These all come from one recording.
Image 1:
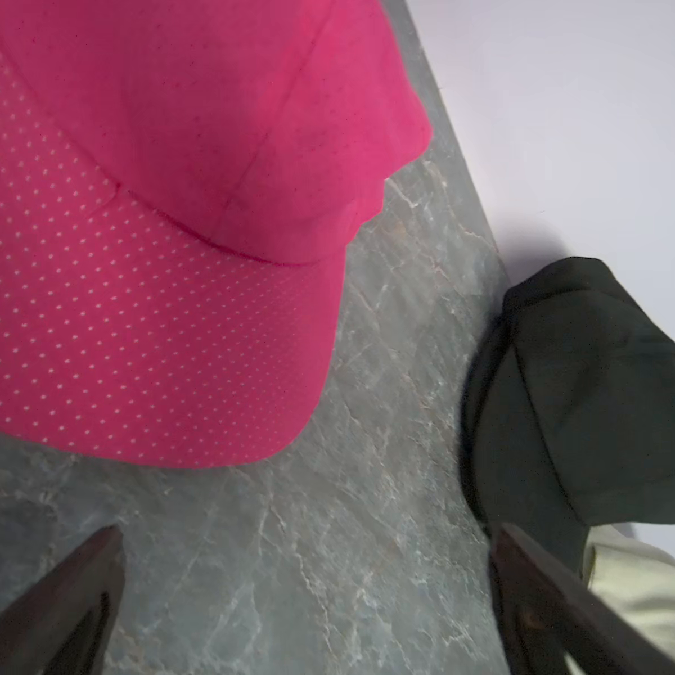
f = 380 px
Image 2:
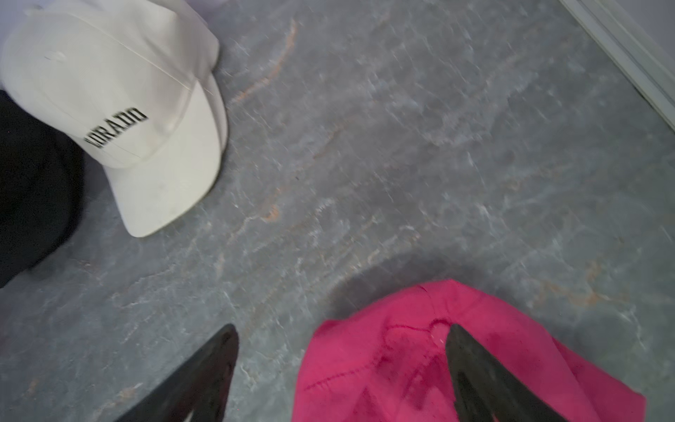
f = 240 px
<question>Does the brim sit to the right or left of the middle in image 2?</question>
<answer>Left</answer>
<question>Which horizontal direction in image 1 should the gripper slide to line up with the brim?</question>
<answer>Left</answer>
